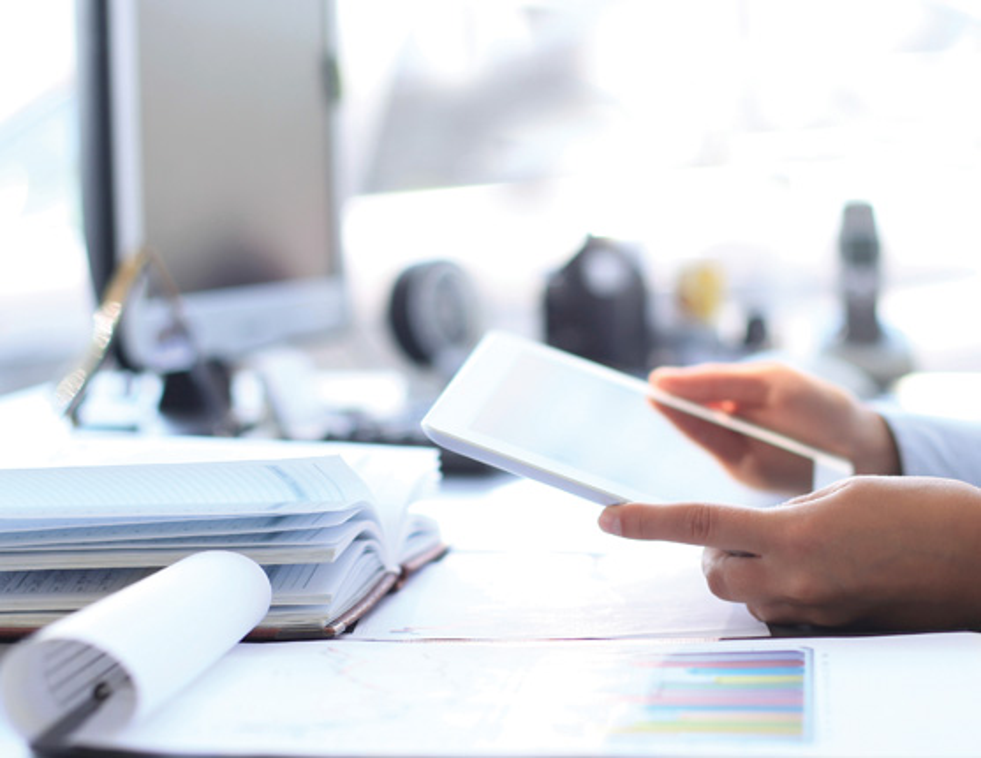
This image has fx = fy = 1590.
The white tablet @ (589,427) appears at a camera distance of seventy-eight centimetres.
